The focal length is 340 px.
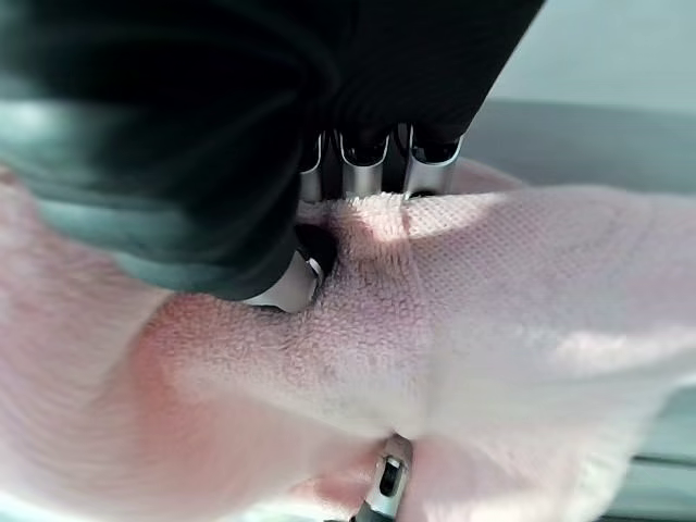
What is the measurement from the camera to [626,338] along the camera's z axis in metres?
0.142

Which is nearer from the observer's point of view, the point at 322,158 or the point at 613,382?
the point at 322,158

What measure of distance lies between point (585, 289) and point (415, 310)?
0.254ft

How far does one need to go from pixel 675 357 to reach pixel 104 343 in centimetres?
21.9

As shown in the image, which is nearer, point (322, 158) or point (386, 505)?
point (322, 158)

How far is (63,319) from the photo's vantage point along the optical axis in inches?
4.32

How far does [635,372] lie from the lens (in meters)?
0.149

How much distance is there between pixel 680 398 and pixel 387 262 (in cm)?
24.0

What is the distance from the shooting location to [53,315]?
10.9 cm

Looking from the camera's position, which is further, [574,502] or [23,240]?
[574,502]

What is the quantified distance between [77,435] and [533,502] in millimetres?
203

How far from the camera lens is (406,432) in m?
0.156

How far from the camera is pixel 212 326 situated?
10.3 centimetres

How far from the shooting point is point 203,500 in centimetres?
12.5

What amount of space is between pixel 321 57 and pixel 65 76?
4.0cm

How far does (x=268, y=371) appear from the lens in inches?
4.19

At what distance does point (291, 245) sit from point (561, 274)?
0.105 m

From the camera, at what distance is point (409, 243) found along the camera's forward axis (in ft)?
0.340

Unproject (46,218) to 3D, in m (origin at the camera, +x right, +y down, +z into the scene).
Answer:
(-0.055, -0.012, 0.067)

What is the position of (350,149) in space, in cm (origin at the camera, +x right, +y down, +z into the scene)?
(0.5, -3.7, 9.8)

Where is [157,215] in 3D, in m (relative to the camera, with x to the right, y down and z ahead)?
(-0.030, -0.011, 0.060)
